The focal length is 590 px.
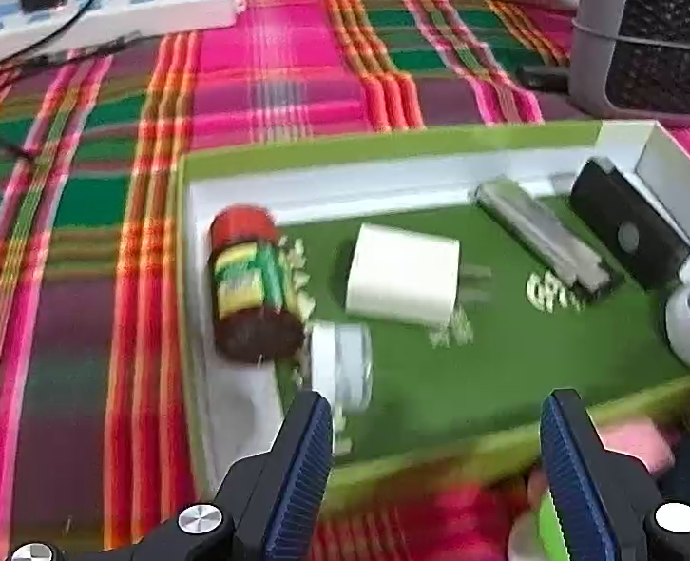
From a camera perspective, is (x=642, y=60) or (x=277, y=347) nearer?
(x=277, y=347)

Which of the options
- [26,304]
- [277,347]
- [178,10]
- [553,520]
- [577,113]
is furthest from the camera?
[178,10]

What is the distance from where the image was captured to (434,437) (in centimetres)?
19.0

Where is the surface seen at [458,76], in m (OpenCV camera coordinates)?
(0.068, -0.126, 0.342)

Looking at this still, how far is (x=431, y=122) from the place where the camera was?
32.0 cm

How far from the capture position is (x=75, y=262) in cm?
23.8

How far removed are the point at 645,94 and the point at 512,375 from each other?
209 mm

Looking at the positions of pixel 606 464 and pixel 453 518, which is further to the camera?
pixel 453 518

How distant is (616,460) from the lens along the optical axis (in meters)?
0.086

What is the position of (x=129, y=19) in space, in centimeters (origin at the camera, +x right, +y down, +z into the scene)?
(-16.1, -18.3, 37.3)

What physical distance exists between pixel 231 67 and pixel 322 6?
123 mm

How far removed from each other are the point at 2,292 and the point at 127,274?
6.1 cm

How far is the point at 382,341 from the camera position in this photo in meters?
0.215

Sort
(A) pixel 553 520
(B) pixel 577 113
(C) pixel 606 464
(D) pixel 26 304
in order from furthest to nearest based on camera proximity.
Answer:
(B) pixel 577 113 → (D) pixel 26 304 → (A) pixel 553 520 → (C) pixel 606 464

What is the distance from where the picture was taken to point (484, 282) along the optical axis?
0.236 metres

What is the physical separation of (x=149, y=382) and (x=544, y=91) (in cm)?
29.4

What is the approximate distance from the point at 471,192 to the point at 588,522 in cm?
21.4

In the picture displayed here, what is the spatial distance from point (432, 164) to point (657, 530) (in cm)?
21.4

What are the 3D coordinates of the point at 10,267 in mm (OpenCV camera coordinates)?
(-153, -4, 236)

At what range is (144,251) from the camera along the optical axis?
244 mm

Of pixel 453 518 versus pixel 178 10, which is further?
pixel 178 10

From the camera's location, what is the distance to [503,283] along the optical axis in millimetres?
236

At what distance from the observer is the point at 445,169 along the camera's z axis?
26.5 cm
